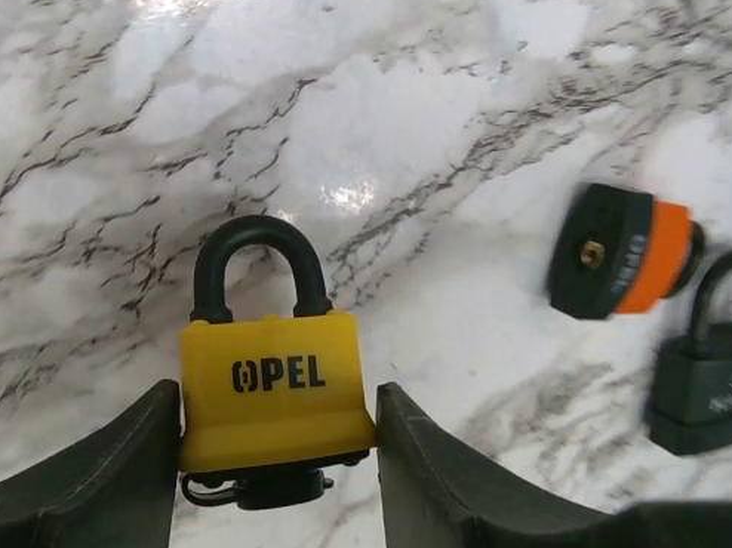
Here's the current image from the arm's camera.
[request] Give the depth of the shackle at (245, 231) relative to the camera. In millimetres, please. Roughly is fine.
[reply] 150 millimeters.
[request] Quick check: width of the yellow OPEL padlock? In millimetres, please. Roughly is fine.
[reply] 43 millimeters.
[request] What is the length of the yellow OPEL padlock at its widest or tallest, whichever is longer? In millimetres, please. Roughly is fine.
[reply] 73 millimeters.
